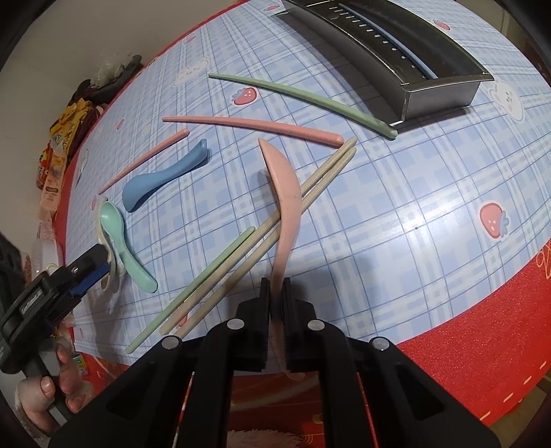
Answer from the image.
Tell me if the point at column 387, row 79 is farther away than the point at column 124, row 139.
Nope
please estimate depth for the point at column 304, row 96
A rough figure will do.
145 millimetres
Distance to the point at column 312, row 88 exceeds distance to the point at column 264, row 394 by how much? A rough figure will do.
27 millimetres
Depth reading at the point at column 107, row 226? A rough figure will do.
208 millimetres
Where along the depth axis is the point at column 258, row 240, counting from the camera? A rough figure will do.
142 millimetres
